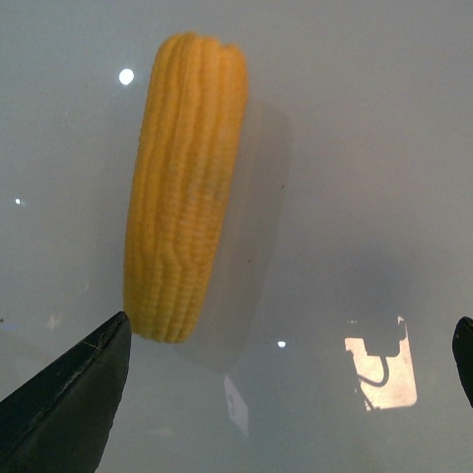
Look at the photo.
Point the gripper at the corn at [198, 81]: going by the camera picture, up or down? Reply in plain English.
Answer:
The answer is up.
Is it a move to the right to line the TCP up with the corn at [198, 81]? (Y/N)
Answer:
N
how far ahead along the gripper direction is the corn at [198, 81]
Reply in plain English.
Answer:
118 millimeters in the pointing direction.
